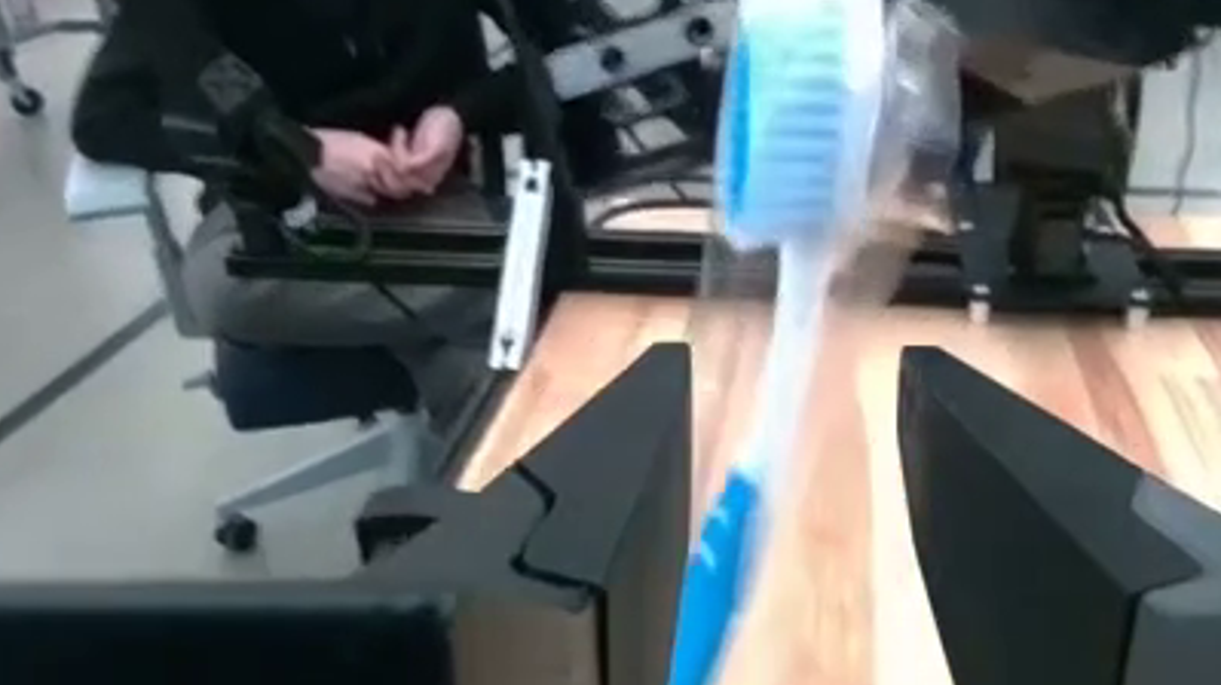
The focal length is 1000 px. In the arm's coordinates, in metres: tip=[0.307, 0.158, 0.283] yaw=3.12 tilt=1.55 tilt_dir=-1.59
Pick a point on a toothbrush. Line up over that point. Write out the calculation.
Toothbrush: pixel (794, 93)
Going straight down, the gripper lands at: (797, 385)
Offset right in the image ≈ 0.000 m
Offset up in the image ≈ 0.003 m
Image right, in the arm's axes = (cos(yaw), sin(yaw)) = (cos(3.12), sin(3.12)) = (-1.000, 0.022)
Image up, in the arm's axes = (-sin(yaw), cos(yaw)) = (-0.022, -1.000)
Move = offset right * image right + offset up * image up = 0.000 * (-1.000, 0.022) + 0.003 * (-0.022, -1.000) = (0.000, -0.003) m
Goal = tip + move = (0.307, 0.158) + (0.000, -0.003) = (0.307, 0.155) m
Length of the move = sqrt(0.000^2 + (-0.003)^2) = 0.003 m
Lined up to begin with (within 0.02 m)? 0.003 < 0.02, so yes
